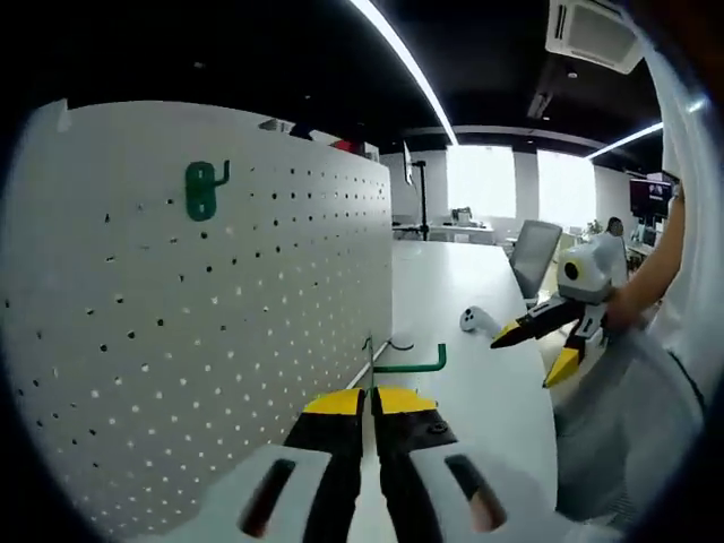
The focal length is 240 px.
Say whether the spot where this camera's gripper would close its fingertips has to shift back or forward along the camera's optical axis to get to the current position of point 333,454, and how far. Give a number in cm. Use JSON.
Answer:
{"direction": "back", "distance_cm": 7.0}

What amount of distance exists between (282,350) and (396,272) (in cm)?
89.0

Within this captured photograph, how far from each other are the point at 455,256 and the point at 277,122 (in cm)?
248.4

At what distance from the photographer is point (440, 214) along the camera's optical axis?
521.4 cm

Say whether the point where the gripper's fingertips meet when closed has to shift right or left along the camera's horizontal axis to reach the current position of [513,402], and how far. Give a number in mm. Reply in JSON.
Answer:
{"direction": "right", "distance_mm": 247}

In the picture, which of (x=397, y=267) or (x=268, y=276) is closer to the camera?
(x=268, y=276)

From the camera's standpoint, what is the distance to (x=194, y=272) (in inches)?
5.65

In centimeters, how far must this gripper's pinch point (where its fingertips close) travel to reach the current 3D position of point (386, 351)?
38.5

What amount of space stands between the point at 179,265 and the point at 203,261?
21 millimetres

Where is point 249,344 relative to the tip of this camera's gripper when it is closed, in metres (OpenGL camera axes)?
(-0.104, -0.012, -0.072)

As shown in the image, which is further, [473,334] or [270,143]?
[473,334]

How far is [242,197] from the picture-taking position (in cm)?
17.4

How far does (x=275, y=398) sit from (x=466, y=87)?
410.2 centimetres

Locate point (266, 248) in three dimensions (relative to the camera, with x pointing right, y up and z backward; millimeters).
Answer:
(-91, 26, -206)

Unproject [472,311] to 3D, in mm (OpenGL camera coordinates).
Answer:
(264, -87, -545)

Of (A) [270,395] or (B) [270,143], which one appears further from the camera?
(A) [270,395]

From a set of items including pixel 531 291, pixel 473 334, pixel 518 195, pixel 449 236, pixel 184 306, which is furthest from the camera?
pixel 518 195

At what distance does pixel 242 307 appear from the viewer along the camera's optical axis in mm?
187

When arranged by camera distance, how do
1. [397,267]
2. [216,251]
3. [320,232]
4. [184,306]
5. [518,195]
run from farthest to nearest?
[518,195] → [397,267] → [320,232] → [216,251] → [184,306]

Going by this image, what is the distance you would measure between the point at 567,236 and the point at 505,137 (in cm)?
261.7

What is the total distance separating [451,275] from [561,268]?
0.781 metres

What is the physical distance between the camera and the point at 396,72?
7.455 feet

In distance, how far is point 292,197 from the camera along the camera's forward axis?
0.230m

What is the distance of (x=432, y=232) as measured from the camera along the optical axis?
3493 millimetres

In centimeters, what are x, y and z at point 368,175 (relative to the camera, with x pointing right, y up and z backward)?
(0.5, 16.2, -36.4)

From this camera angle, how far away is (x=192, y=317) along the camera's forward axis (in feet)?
0.473

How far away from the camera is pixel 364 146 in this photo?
4.470m
